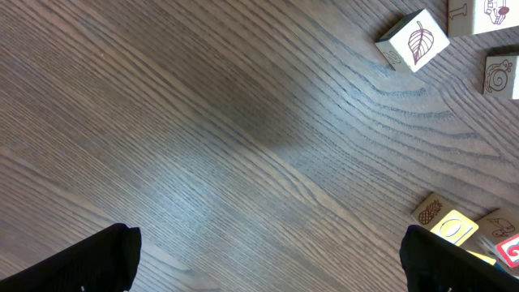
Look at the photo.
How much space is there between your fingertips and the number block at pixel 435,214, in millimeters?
200 millimeters, roughly.
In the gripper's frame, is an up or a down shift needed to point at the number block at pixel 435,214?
Move down.
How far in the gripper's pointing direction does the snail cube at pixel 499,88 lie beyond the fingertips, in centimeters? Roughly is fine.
About 12 centimeters, forward only.
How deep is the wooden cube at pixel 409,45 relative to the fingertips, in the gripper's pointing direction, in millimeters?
120 millimeters along the approach axis.
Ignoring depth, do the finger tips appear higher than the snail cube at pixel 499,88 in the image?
No.
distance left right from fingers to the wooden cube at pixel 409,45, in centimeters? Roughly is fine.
Looks like 10 centimeters to the right.
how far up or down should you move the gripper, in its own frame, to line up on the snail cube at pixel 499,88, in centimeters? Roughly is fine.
Move 3 centimeters up.
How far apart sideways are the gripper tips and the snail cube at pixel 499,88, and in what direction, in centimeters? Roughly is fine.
It comes to 18 centimeters to the right.
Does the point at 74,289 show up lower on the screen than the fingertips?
Yes.
